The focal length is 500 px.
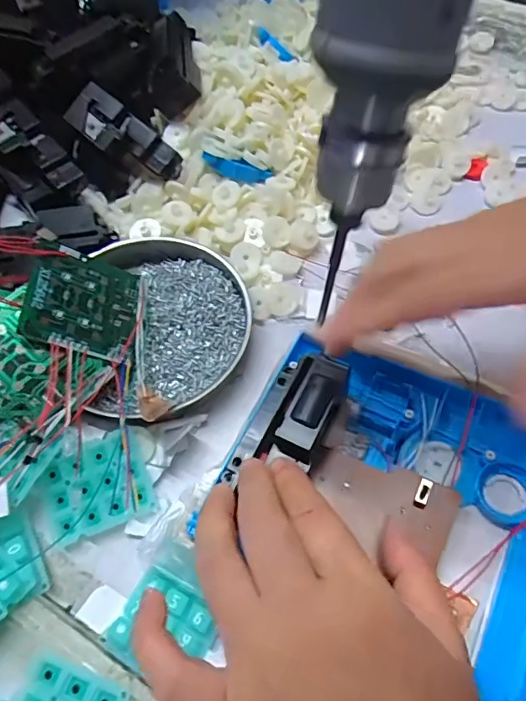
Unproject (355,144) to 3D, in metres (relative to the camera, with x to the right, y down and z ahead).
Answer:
(0.023, -0.051, 0.123)

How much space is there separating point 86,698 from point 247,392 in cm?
17.7

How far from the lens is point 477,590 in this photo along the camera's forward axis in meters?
0.232

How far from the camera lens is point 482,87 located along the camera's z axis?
45.7 cm

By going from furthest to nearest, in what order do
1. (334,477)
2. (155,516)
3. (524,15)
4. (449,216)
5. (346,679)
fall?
(524,15) > (449,216) > (155,516) > (334,477) > (346,679)

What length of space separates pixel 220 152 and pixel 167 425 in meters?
0.211

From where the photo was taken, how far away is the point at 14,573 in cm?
24.8

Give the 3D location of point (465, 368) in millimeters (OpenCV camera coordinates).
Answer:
(116, 10, 286)

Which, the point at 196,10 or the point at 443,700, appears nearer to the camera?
the point at 443,700

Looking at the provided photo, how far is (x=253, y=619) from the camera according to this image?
17.7 cm

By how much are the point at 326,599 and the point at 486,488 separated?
124 millimetres

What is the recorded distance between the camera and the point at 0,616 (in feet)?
0.779

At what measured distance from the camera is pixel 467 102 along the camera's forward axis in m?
0.441

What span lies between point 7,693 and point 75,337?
180 mm

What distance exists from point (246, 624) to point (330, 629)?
0.030 m

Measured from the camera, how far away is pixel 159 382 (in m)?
0.319

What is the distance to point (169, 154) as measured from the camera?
0.376m

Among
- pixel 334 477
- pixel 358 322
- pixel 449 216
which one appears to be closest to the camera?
pixel 358 322

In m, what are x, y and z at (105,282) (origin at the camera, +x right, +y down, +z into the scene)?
(-0.104, -0.045, 0.328)

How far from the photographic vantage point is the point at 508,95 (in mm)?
459

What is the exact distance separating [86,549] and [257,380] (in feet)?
0.463

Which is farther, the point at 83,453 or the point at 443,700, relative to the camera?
the point at 83,453
